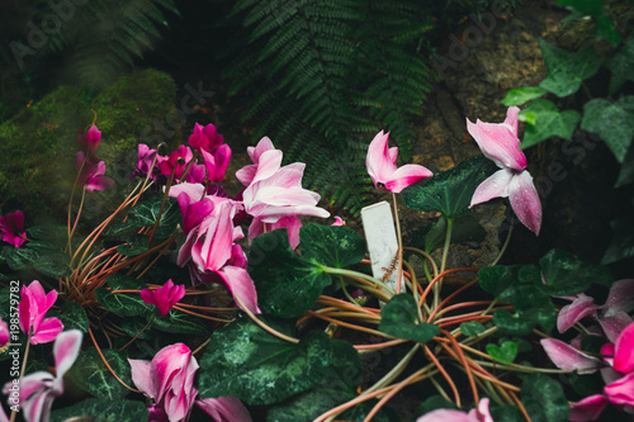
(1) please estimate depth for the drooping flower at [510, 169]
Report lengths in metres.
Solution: 0.504
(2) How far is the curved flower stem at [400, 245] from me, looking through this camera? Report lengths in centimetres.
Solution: 52.5
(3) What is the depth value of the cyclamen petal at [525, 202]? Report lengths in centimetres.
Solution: 48.7
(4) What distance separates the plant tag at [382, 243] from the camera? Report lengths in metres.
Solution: 0.535
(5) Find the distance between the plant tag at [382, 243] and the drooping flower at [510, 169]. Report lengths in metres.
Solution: 0.123
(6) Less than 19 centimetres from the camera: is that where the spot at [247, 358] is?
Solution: No
